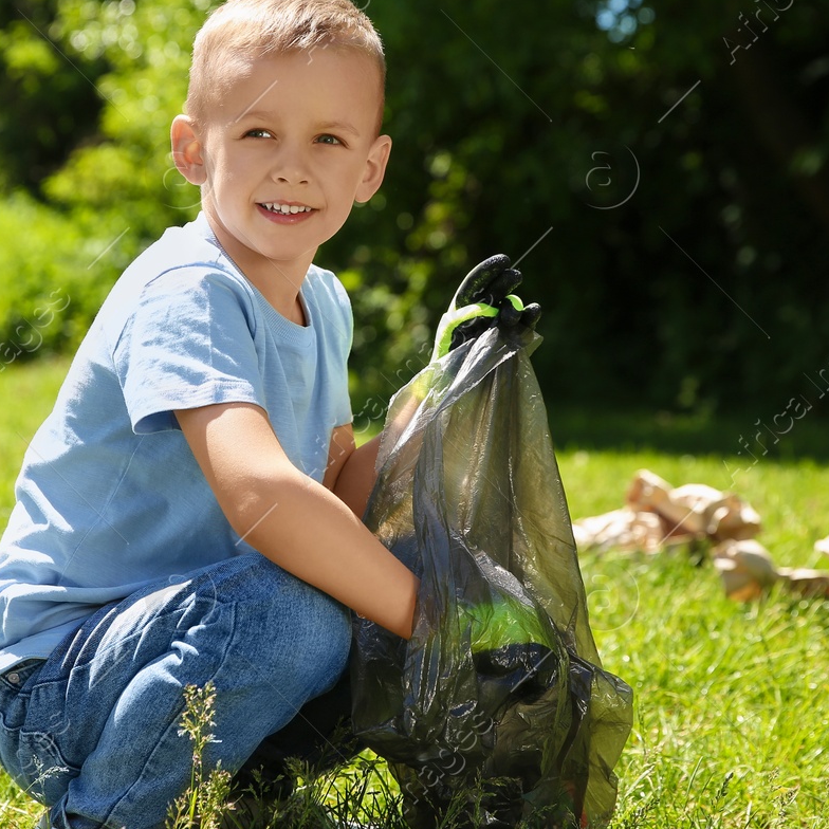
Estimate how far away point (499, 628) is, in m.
1.778
